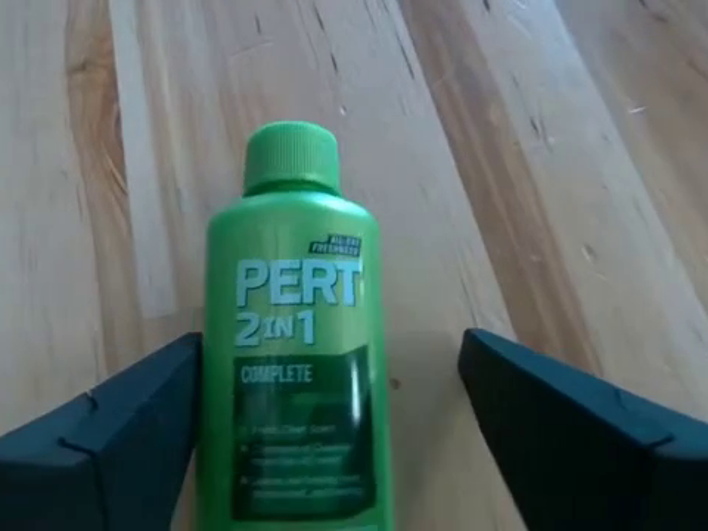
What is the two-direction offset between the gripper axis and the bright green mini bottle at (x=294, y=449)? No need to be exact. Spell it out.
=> Left one centimetre, down zero centimetres
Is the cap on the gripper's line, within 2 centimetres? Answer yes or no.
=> No
